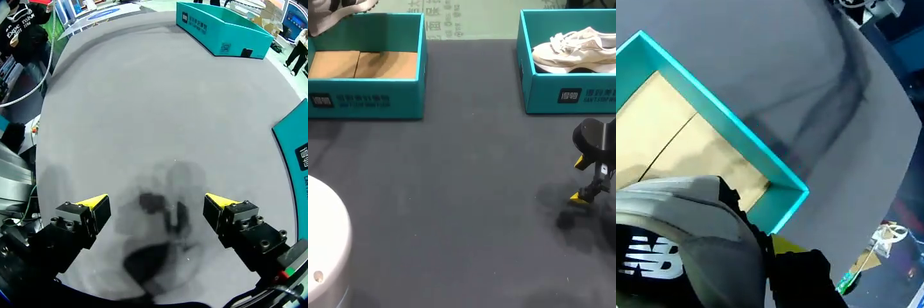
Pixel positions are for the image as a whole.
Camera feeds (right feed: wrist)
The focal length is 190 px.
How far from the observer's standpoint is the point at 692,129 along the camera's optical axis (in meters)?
0.339

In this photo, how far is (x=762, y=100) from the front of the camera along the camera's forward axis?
0.394 meters

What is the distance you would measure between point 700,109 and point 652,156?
0.437 ft

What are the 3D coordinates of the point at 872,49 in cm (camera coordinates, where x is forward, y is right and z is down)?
(53.2, 37.8, -39.5)

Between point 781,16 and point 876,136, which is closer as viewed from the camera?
point 781,16

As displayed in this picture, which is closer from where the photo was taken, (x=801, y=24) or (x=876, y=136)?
(x=801, y=24)

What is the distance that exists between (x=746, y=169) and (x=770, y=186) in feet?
0.198

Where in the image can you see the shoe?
(649,212)

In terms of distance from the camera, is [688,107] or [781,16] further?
[781,16]

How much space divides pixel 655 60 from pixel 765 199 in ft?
1.091

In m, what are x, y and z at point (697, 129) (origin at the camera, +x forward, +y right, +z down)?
(0.343, -0.141, -0.049)

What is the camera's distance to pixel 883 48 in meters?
1.667

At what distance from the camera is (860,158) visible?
1.553 feet

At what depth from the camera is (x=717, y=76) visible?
14.41 inches

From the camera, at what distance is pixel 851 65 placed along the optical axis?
48.8cm

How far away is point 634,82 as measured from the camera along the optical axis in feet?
0.926

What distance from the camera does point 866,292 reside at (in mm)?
1443

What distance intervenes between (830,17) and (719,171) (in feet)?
1.989
